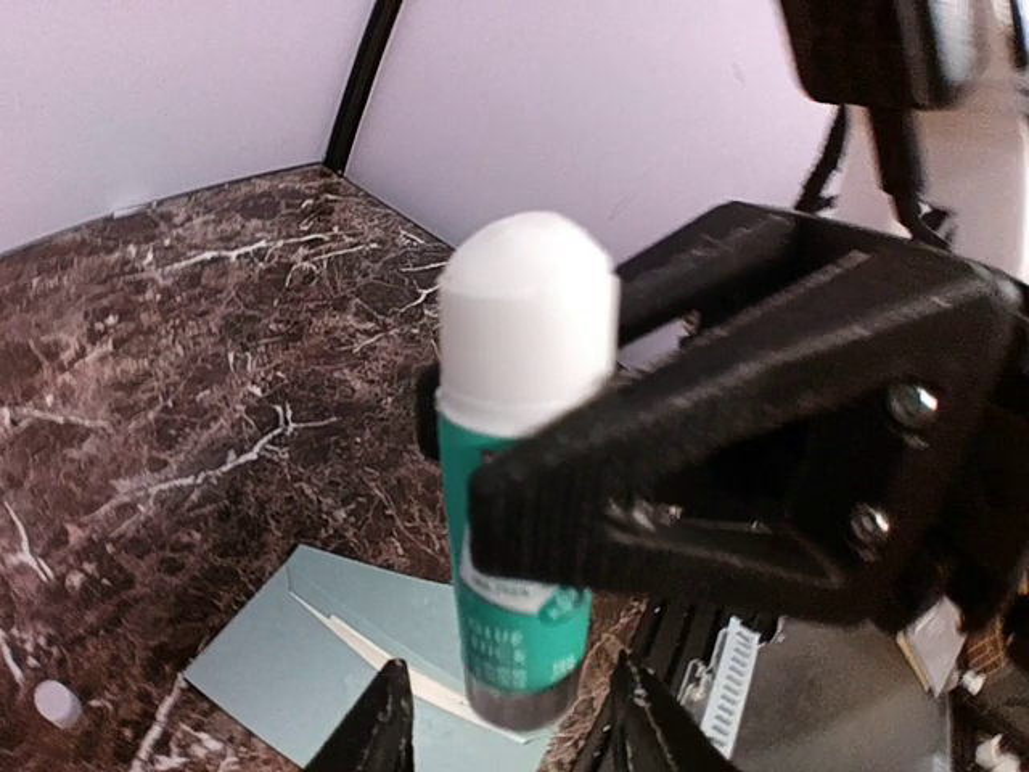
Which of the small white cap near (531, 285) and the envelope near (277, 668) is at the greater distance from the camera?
envelope
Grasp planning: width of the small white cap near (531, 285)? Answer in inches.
0.8
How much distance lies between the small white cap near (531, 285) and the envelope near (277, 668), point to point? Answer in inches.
12.9
